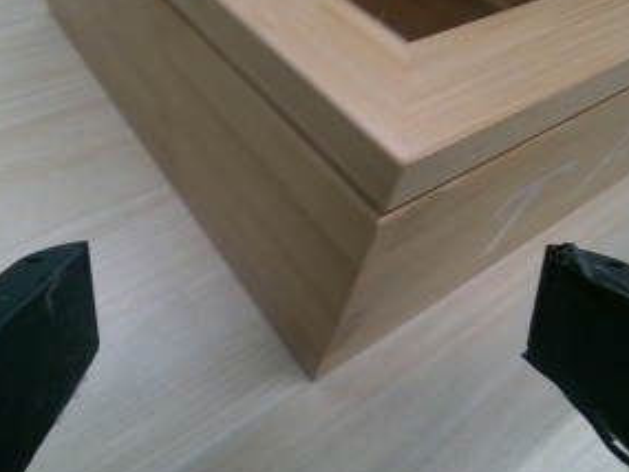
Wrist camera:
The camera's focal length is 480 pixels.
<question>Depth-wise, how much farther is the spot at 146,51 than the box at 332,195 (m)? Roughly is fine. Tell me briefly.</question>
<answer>0.05 m.</answer>
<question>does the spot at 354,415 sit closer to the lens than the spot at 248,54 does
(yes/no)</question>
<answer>No</answer>
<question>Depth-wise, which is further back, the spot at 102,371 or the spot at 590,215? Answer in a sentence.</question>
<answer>That's the spot at 590,215.</answer>
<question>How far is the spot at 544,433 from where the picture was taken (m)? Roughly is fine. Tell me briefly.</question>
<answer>0.14 m from the camera.</answer>
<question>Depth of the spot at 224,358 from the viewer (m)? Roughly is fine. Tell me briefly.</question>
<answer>About 0.14 m.</answer>
